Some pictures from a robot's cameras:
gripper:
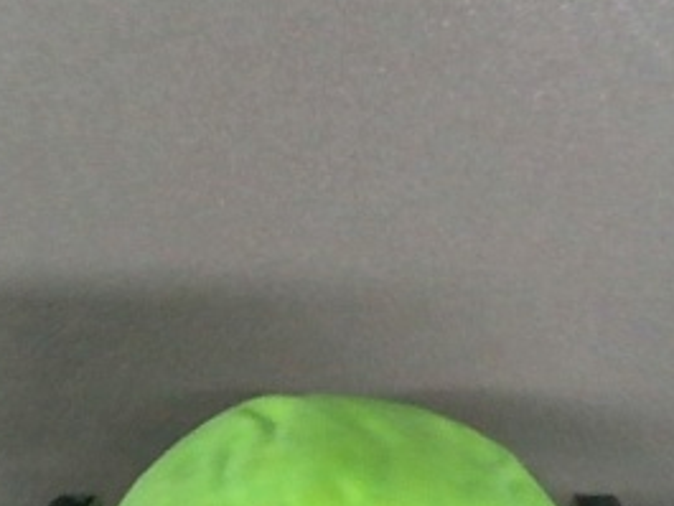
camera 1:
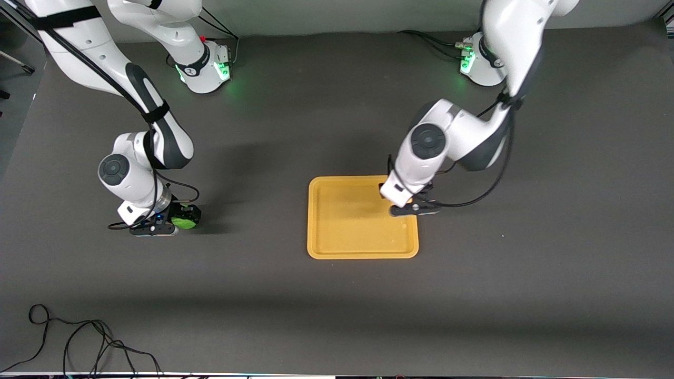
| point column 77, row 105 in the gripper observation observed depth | 180 mm |
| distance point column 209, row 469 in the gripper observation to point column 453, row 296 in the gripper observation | 64 mm |
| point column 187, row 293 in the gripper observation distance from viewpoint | 183 mm |
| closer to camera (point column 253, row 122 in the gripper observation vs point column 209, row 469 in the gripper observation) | point column 209, row 469 in the gripper observation |
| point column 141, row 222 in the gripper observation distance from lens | 182 mm |
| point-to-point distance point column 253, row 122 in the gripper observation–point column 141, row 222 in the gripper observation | 27 mm |
